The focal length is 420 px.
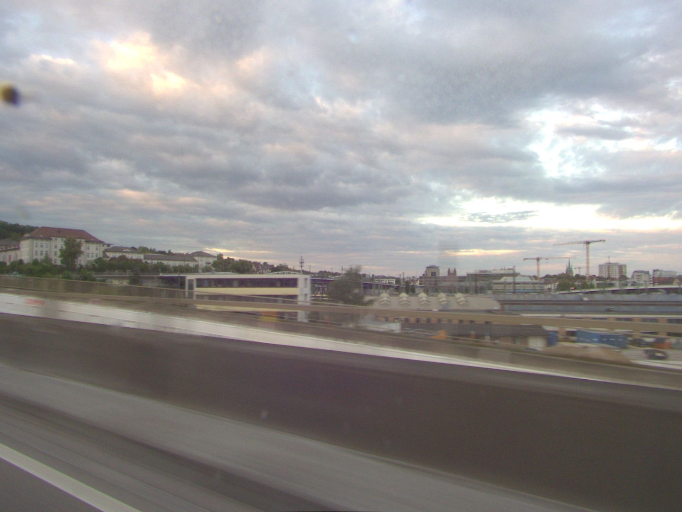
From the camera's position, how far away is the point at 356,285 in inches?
2592

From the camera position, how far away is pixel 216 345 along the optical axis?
13.4 meters

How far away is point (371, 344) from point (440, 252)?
4092mm

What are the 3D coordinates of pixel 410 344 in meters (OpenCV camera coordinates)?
(2.52, 3.06, 15.06)

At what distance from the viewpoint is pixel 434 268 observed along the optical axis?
1474 centimetres

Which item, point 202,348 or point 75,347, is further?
point 202,348

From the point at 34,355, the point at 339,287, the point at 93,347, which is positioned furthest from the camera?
the point at 339,287

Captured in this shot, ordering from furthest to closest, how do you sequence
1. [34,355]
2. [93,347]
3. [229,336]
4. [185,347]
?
[185,347], [229,336], [34,355], [93,347]

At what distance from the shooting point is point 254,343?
12.6 m

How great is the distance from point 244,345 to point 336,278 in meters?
56.5

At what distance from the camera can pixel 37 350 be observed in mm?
5375

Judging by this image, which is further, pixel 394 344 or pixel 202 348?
pixel 394 344

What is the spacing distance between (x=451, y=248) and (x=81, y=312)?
14.9 meters

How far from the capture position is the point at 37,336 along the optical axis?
5.43 metres

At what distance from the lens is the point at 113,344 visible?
4581 millimetres

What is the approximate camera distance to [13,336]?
575 centimetres

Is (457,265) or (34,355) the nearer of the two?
(34,355)

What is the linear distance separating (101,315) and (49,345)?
12446mm

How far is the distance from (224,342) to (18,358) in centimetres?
776

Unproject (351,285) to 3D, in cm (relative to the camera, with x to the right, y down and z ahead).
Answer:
(175, 429, 6418)

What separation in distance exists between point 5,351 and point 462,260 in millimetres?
12732

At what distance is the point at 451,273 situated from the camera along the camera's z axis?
14.7 meters

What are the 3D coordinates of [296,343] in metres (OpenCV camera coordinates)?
(-1.25, 2.40, 11.86)
